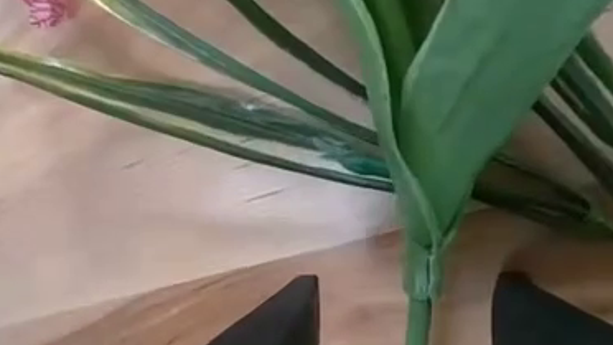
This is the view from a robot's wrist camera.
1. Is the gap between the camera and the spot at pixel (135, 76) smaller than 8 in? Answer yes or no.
yes
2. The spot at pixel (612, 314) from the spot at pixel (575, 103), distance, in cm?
4 cm
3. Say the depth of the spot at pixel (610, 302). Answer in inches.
4 in
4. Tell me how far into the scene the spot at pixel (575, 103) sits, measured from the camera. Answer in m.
0.08 m
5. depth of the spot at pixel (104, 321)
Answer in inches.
7 in
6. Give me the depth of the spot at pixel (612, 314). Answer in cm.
9 cm
